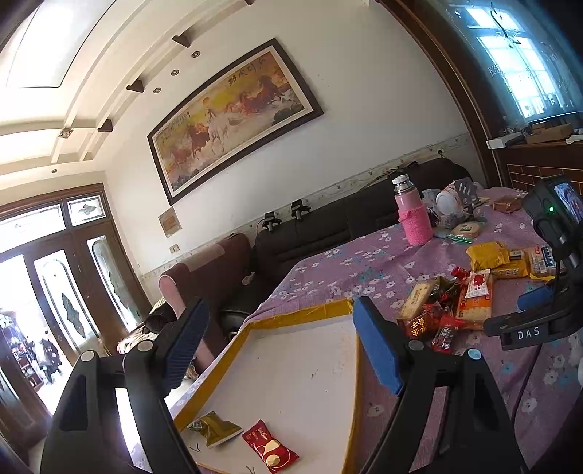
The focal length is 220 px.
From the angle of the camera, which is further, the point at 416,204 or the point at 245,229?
the point at 245,229

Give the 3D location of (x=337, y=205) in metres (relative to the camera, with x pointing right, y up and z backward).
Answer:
(0.452, 0.260, -1.707)

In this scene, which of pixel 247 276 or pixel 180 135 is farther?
pixel 180 135

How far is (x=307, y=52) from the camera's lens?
5.050ft

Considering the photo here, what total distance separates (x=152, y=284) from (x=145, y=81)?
2.758 metres

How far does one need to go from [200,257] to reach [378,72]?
2145 millimetres

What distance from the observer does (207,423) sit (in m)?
0.205

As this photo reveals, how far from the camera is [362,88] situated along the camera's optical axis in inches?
59.48

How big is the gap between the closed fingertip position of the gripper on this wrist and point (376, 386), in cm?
20.2

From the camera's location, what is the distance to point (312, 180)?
1877 millimetres

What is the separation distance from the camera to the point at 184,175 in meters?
2.258

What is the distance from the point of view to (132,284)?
110.55 inches

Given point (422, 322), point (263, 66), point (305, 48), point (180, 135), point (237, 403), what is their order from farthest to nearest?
point (180, 135), point (263, 66), point (305, 48), point (237, 403), point (422, 322)

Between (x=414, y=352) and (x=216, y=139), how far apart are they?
232.9cm

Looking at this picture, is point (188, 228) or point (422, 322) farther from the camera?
point (188, 228)

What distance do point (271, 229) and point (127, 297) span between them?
2485 mm

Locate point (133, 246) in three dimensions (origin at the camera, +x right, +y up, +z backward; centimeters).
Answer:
(-222.1, -12.0, -288.8)

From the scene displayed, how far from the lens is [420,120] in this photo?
1.432 metres

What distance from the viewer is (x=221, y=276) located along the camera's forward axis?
65.34 inches

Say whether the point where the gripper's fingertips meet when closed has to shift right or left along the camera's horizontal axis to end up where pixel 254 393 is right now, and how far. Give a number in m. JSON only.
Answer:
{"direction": "left", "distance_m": 0.038}

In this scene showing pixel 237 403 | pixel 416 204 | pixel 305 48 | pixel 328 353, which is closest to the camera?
pixel 237 403

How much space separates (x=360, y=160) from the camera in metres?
1.703

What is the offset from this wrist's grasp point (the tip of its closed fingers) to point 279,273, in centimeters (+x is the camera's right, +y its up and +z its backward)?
(-0.4, -24.0, -162.9)

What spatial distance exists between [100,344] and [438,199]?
3.512 meters

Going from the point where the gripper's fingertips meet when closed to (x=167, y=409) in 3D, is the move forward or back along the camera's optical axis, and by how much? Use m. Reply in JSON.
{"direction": "back", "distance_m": 0.083}

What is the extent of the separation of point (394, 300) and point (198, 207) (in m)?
2.275

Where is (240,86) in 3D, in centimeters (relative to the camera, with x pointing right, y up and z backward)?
(-38.5, 148.1, -181.1)
